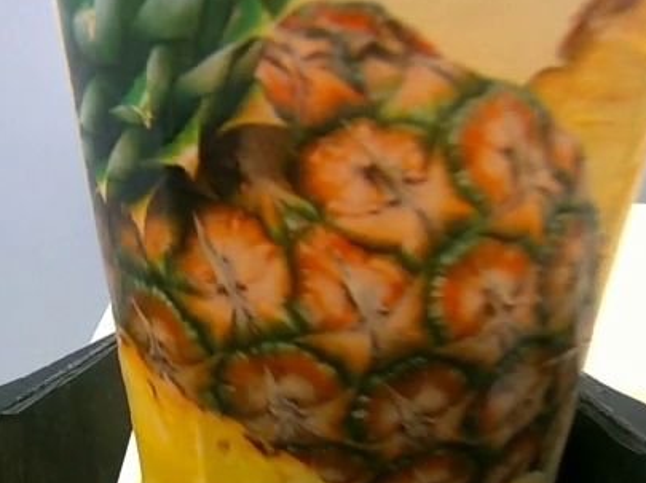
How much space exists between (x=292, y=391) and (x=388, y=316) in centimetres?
1.4

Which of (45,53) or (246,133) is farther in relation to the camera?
(45,53)

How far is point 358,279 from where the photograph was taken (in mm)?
65

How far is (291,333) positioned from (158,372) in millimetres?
19

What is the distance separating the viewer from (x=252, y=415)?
7.3 centimetres

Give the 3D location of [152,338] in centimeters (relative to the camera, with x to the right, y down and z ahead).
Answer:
(-2.0, 1.1, 7.3)

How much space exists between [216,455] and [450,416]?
1.15 inches

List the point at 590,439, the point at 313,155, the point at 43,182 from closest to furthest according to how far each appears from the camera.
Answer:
the point at 313,155, the point at 590,439, the point at 43,182

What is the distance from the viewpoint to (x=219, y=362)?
0.071 metres

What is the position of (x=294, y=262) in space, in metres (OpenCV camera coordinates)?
(-0.003, 0.002, 0.065)

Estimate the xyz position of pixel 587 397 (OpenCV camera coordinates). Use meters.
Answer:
(0.044, 0.026, 0.100)

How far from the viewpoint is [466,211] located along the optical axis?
63mm

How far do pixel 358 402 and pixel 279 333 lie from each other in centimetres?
1.2

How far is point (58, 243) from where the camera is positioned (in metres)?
0.307

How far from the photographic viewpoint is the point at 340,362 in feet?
0.225

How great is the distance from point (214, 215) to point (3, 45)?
24.5 cm

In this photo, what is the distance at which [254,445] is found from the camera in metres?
0.074

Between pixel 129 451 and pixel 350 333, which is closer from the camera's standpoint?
pixel 350 333

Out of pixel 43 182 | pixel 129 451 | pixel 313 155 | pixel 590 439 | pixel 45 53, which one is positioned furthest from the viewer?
pixel 43 182

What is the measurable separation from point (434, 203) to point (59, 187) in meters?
0.267

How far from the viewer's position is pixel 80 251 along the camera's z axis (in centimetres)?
30.9

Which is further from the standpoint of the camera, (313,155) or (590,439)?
(590,439)

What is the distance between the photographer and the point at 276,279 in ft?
0.215
